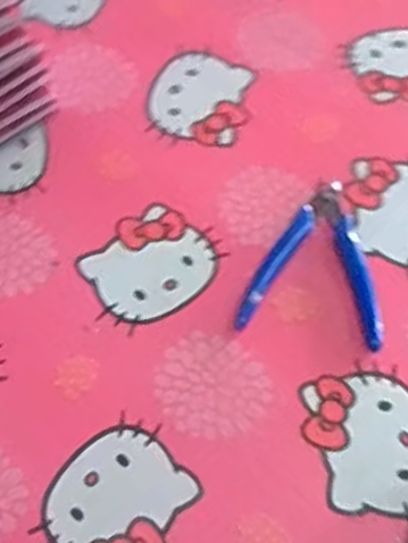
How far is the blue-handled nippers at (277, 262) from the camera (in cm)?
50.3
